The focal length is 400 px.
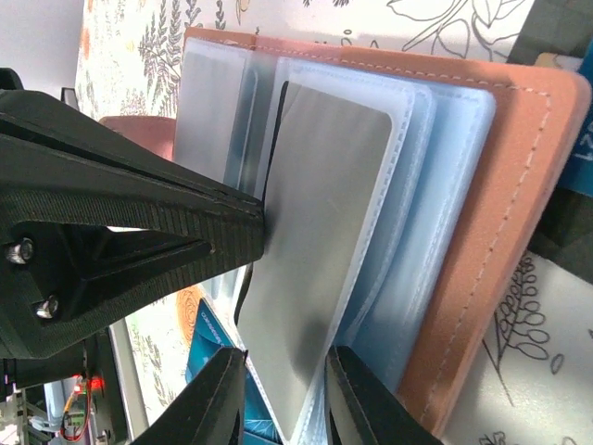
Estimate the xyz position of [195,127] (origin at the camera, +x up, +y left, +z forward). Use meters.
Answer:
(0.037, 0.040, 0.155)

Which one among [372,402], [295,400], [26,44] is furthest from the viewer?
[26,44]

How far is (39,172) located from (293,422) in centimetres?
8.8

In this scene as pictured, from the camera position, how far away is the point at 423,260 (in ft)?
0.25

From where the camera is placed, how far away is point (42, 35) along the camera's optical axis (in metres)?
0.43

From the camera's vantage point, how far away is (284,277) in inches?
4.25

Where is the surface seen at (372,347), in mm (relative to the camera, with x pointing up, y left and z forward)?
(-27, -16, 87)

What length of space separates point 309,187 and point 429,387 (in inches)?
2.01

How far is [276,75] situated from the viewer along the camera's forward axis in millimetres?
113

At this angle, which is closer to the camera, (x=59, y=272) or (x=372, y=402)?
(x=372, y=402)

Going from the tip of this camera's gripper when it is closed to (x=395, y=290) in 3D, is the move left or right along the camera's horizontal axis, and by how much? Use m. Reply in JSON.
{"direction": "right", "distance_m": 0.022}

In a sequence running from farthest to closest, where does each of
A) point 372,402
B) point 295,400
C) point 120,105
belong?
1. point 120,105
2. point 295,400
3. point 372,402

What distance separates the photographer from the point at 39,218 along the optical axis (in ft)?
0.30

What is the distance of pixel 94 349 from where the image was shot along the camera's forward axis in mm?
328

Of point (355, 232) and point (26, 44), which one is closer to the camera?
point (355, 232)

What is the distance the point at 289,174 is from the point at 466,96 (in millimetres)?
50

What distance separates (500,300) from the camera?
0.08m

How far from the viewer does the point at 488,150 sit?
0.07m

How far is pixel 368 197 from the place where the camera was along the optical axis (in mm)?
80

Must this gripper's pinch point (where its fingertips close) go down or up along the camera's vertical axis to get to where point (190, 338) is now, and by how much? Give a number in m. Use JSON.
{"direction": "down", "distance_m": 0.024}

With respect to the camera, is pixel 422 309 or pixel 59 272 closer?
pixel 422 309

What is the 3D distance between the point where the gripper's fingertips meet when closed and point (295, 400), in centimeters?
1.3

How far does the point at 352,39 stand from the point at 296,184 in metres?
0.04

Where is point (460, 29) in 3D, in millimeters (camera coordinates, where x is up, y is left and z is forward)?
(39, -33, 80)

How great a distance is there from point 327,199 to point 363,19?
0.155 feet

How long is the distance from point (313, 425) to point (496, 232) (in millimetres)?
65

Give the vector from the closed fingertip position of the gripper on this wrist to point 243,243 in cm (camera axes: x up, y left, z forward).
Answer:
(2.9, 1.4, 2.0)
